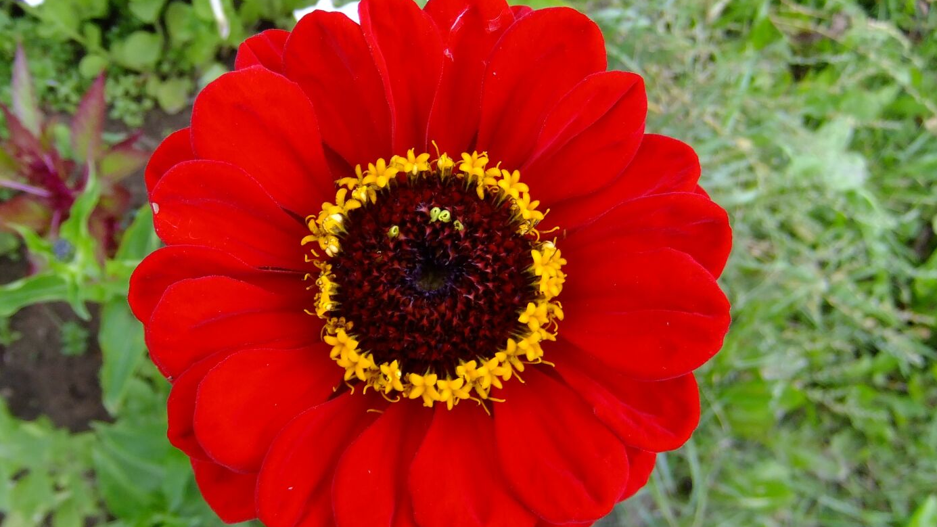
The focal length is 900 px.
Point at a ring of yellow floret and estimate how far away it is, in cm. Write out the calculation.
Position in the image: (467, 371)
Edges: (370, 165), (497, 398)
Span in pixels = sqrt((497 - 370)^2 + (398 - 165)^2) = 265 px
Actual span: about 4.1 cm
Depth = focal length * actual span / span in pixels = 900 * 4.1 / 265 = 13.9 cm
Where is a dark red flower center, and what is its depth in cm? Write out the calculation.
Position in the image: (433, 274)
Edges: (336, 293), (531, 257)
Span in pixels = sqrt((531 - 336)^2 + (293 - 257)^2) = 198 px
Actual span: about 3.1 cm
Depth = focal length * actual span / span in pixels = 900 * 3.1 / 198 = 14.1 cm
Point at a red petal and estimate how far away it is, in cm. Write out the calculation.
Position in the image: (222, 322)
Edges: (145, 330), (318, 319)
Span in pixels = sqrt((318 - 145)^2 + (330 - 319)^2) = 173 px
Actual span: about 2.5 cm
Depth = focal length * actual span / span in pixels = 900 * 2.5 / 173 = 13.0 cm
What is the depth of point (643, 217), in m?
0.13
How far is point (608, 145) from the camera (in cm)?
13.2
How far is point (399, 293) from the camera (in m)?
0.14
